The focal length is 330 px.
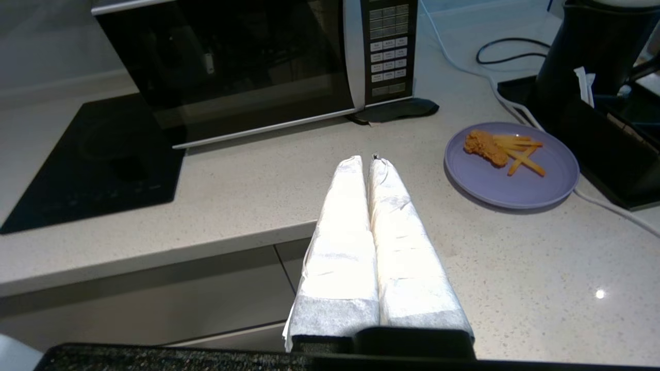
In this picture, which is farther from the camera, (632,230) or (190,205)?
(190,205)

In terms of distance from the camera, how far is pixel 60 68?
0.89m

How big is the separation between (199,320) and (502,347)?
57.2 centimetres

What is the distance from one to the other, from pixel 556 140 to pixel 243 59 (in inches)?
21.43

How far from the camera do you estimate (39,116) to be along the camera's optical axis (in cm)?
89.5

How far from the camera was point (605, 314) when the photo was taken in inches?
15.34

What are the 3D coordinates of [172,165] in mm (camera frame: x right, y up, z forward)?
(-316, 42, 660)

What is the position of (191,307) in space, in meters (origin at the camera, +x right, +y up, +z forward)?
(-0.274, -0.237, 0.648)

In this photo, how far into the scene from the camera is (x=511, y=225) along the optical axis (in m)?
0.48

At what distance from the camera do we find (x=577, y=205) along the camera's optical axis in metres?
0.49

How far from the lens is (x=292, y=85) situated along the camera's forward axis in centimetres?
60.1

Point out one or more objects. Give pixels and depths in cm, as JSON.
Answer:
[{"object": "curved silver door strip", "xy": [353, 52], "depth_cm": 54.8}, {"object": "black button panel", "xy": [389, 52], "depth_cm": 58.1}]

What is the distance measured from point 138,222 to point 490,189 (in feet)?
1.95

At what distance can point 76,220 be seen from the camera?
23.75 inches

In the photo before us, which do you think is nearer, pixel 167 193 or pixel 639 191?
pixel 639 191

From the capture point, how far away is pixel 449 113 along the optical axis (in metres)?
0.66

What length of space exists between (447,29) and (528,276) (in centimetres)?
71.2

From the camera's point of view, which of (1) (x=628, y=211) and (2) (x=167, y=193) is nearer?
(1) (x=628, y=211)
